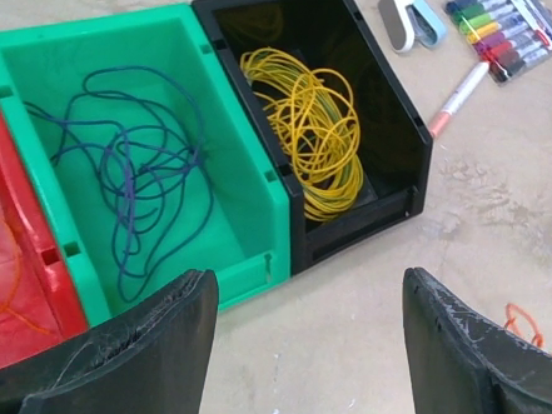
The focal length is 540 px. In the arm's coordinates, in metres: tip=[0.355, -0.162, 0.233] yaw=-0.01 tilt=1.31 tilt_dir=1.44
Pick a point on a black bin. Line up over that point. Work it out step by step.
Black bin: pixel (299, 19)
Going straight down, the gripper lands at: (178, 373)
Offset right in the picture ≈ 0.048 m
Offset up in the picture ≈ 0.250 m
Picture right, in the arm's axes = (cos(yaw), sin(yaw)) = (cos(-0.01), sin(-0.01)) = (1.000, -0.010)
Picture up, in the arm's axes = (-sin(yaw), cos(yaw)) = (0.010, 1.000)
Move = offset right × picture right + offset up × picture up = 0.048 × (1.000, -0.010) + 0.250 × (0.010, 1.000) = (0.051, 0.250) m
New position = tip + move = (0.355, -0.162) + (0.051, 0.250) = (0.406, 0.088) m
Length of the move = √(0.051² + 0.250²) = 0.255 m
Already lined up (within 0.02 m)? 0.255 ≥ 0.02, so no
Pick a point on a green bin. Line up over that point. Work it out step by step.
Green bin: pixel (38, 60)
Going straight down, the gripper lands at: (178, 373)
Offset right in the picture ≈ -0.108 m
Offset up in the picture ≈ 0.151 m
Picture right, in the arm's axes = (cos(yaw), sin(yaw)) = (cos(-0.01), sin(-0.01)) = (1.000, -0.010)
Picture up, in the arm's axes = (-sin(yaw), cos(yaw)) = (0.010, 1.000)
Move = offset right × picture right + offset up × picture up = -0.108 × (1.000, -0.010) + 0.151 × (0.010, 1.000) = (-0.106, 0.152) m
New position = tip + move = (0.355, -0.162) + (-0.106, 0.152) = (0.249, -0.010) m
Length of the move = √((-0.106)² + 0.152²) = 0.185 m
Already lined up (within 0.02 m)? 0.185 ≥ 0.02, so no
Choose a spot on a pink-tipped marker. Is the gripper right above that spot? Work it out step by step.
Pink-tipped marker: pixel (470, 84)
Going straight down, the gripper lands at: (178, 373)
Offset right in the picture ≈ 0.236 m
Offset up in the picture ≈ 0.274 m
Picture right, in the arm's axes = (cos(yaw), sin(yaw)) = (cos(-0.01), sin(-0.01)) = (1.000, -0.010)
Picture up, in the arm's axes = (-sin(yaw), cos(yaw)) = (0.010, 1.000)
Move = offset right × picture right + offset up × picture up = 0.236 × (1.000, -0.010) + 0.274 × (0.010, 1.000) = (0.239, 0.272) m
New position = tip + move = (0.355, -0.162) + (0.239, 0.272) = (0.594, 0.110) m
Length of the move = √(0.239² + 0.272²) = 0.362 m
Lined up (within 0.02 m)? 0.362 ≥ 0.02, so no
